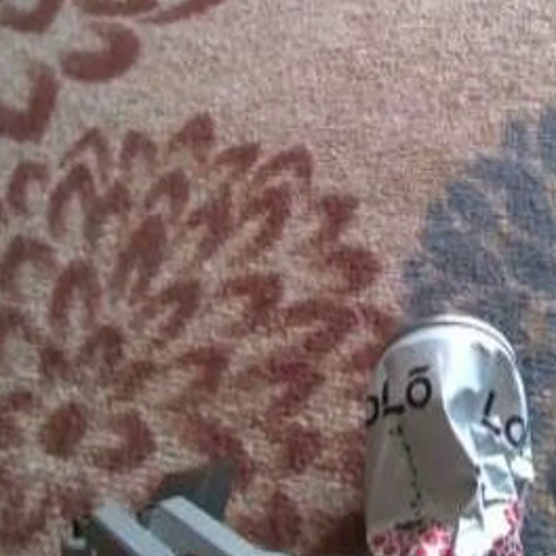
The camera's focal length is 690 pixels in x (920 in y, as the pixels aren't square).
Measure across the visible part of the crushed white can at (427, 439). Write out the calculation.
Real size ≈ 5.6 cm
Edge pixels: (367, 439), (531, 439)
Apparent size = 531 - 367 = 164 px
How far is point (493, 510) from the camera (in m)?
0.208
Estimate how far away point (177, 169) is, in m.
0.369
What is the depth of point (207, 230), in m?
0.341
